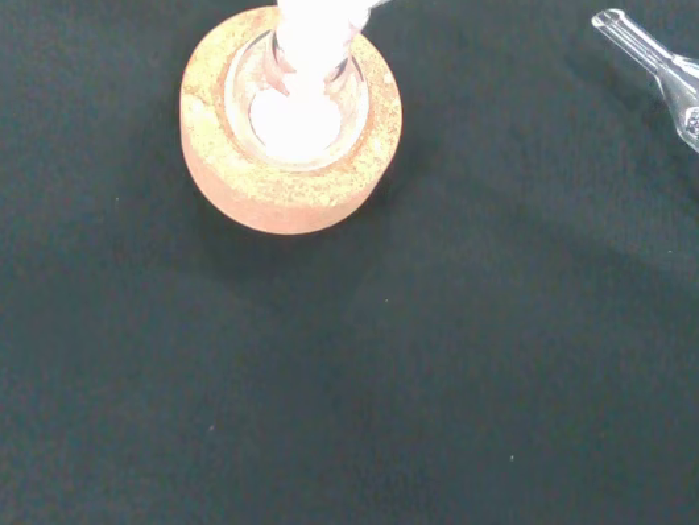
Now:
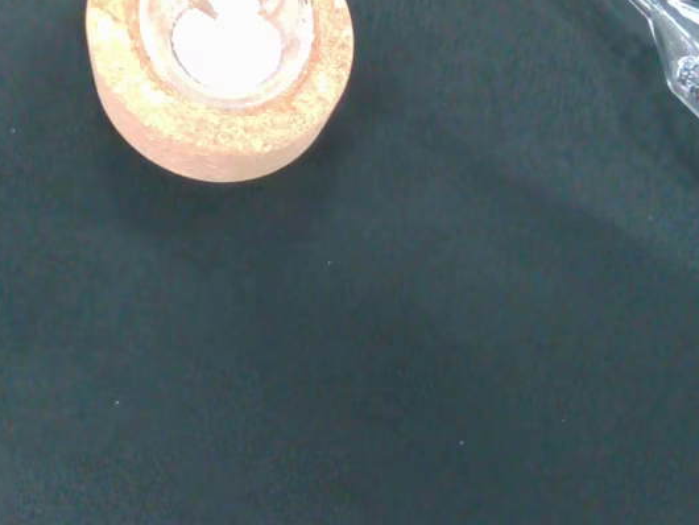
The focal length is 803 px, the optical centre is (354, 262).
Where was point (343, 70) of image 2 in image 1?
[394, 134]
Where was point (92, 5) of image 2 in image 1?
[185, 92]
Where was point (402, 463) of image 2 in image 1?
[461, 477]
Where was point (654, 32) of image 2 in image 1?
[662, 88]
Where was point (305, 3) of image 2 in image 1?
[361, 81]
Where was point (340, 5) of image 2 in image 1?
[389, 81]
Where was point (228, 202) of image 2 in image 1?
[298, 252]
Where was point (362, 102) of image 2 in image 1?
[408, 161]
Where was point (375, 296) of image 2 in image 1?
[428, 328]
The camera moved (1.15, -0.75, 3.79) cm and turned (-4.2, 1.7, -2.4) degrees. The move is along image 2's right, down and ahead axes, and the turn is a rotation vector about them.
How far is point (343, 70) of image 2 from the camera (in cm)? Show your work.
Same point in image 1: (394, 134)
Lens distortion: small
Corrected for the turn = (394, 134) rotated by (4.2, -1.7, 2.4) degrees = (377, 74)
Disparity in x = 377 - 343 = 34 px
Pixels from centre = 377 - 354 = 23 px
Depth = (focal length × move right - pixels from centre × move ahead) / disparity = (803 × 1.15 - 23 × 3.79) / 34 = (923.45 - 87.17) / 34 = 836.28 / 34 = 24.6 cm
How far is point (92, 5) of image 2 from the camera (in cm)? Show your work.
Same point in image 1: (185, 92)
Lens distortion: small
Corrected for the turn = (185, 92) rotated by (4.2, -1.7, 2.4) degrees = (165, 20)
Disparity in x = 165 - 92 = 73 px
Pixels from centre = 165 - 354 = -189 px
Depth = (focal length × move right - pixels from centre × move ahead) / disparity = (803 × 1.15 - (-189) × 3.79) / 73 = (923.45 - (-716.31)) / 73 = 1639.76 / 73 = 22.5 cm
